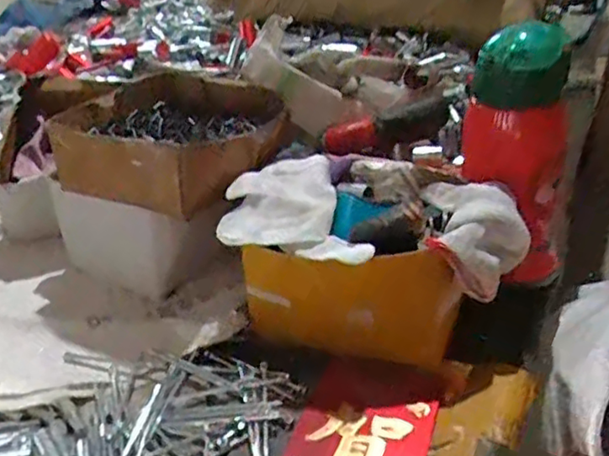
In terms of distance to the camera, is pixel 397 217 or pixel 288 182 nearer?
pixel 397 217

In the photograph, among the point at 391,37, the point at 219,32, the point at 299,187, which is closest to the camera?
the point at 299,187

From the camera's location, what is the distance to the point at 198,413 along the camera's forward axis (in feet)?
1.402

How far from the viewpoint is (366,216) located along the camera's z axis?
0.443 metres

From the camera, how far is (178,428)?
41.9 cm

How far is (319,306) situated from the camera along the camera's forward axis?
17.80 inches

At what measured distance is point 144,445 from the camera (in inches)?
16.04

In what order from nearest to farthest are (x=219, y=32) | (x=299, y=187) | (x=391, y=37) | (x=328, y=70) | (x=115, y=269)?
(x=299, y=187) → (x=115, y=269) → (x=328, y=70) → (x=391, y=37) → (x=219, y=32)

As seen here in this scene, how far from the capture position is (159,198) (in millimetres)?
486

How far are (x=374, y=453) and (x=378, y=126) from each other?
1.229 ft

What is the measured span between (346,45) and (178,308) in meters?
0.663

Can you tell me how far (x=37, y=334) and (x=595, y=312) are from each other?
19.53 inches

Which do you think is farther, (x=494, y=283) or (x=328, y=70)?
(x=328, y=70)

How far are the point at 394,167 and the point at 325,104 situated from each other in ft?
0.684

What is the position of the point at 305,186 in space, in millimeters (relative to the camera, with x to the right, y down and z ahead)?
(1, -32, 477)

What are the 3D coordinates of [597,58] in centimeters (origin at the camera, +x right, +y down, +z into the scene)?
(21.8, -12.6, 45.9)

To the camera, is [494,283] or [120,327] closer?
[494,283]

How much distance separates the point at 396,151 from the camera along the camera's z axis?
680 mm

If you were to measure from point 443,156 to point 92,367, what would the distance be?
0.411m

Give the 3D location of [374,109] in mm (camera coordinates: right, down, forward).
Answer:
(77, -130, 672)

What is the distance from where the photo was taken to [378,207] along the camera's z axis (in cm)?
46.0

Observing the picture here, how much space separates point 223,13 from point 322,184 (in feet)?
3.008

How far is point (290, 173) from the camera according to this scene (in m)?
0.492
